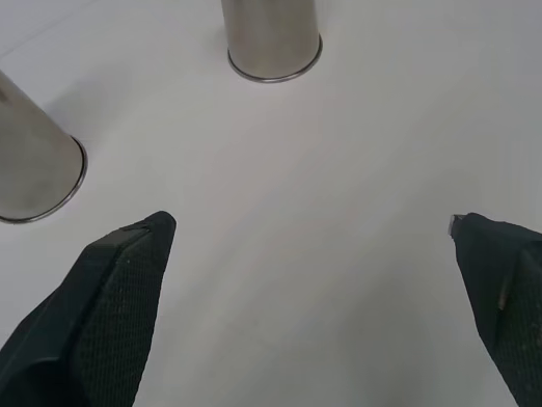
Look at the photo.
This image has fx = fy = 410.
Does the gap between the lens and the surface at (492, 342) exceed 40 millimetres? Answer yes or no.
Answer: yes
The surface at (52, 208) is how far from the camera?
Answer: 228 millimetres
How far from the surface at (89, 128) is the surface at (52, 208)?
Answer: 55 millimetres
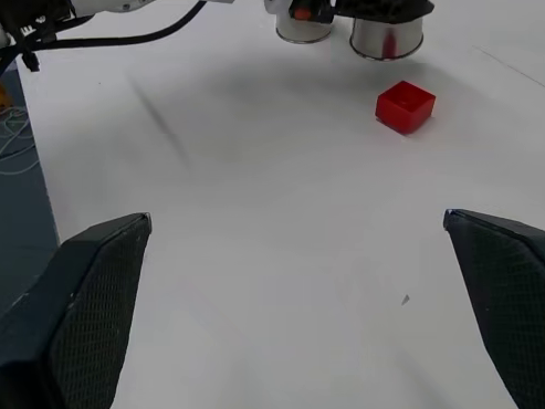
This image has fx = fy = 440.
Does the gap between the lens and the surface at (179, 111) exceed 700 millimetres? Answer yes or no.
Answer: no
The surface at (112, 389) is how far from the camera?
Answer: 76 millimetres
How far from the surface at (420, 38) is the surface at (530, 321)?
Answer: 340 millimetres
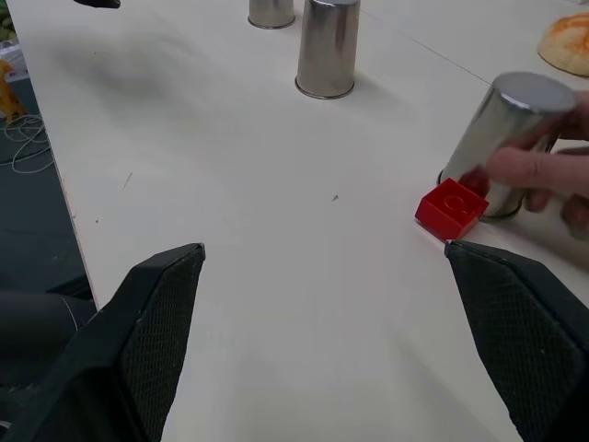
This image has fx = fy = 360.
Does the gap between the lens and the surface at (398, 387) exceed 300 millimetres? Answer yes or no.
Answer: no
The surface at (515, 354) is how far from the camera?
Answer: 72 millimetres
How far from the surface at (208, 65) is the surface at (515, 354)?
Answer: 374 millimetres
